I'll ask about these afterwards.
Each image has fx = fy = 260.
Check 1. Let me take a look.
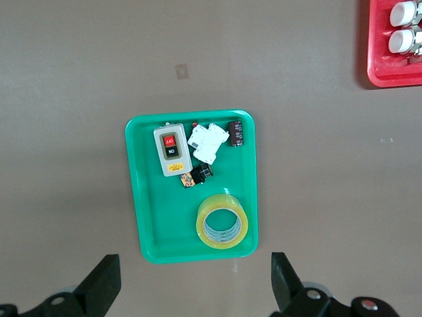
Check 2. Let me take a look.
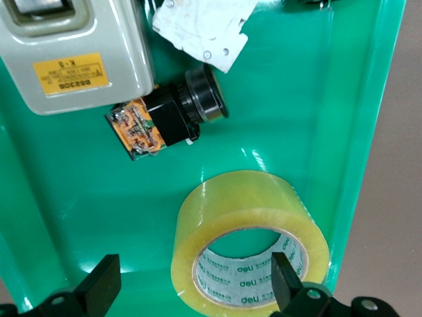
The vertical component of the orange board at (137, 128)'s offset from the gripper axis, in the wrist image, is 3.2 in up.
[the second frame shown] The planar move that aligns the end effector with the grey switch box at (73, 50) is 1.9 in left and 4.5 in up.
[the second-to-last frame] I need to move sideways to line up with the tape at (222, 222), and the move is 1.3 in right.
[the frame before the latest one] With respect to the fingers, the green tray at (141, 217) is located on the left.
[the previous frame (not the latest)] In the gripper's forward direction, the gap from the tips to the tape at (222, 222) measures 16.6 in.
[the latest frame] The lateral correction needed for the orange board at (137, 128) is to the left.
